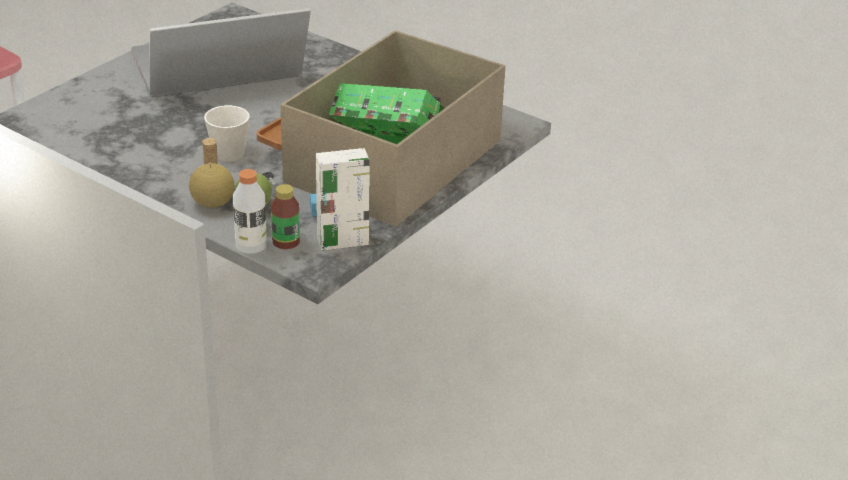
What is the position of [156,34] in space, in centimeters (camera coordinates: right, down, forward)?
(-52.9, -40.7, 276.9)

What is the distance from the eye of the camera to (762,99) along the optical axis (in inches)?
177.20

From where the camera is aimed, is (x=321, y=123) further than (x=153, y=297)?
Yes

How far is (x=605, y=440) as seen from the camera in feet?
10.371

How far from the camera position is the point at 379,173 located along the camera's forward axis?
2.521 metres

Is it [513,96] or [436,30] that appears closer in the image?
[513,96]

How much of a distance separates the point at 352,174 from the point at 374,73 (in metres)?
0.461

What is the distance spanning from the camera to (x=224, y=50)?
2875 mm

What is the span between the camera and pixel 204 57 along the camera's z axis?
287.4 cm

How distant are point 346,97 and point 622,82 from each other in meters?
2.050

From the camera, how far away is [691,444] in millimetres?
3159

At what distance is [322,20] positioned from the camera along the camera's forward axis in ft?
15.998

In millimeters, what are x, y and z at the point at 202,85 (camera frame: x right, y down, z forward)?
(-467, -326, 2949)

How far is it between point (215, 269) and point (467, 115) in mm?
1215

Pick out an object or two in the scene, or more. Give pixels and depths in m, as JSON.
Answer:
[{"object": "laptop", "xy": [223, 52], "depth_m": 2.879}]

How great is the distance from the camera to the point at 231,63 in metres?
2.917

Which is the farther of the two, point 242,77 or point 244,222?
point 242,77

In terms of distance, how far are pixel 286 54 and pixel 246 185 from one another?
2.004 ft
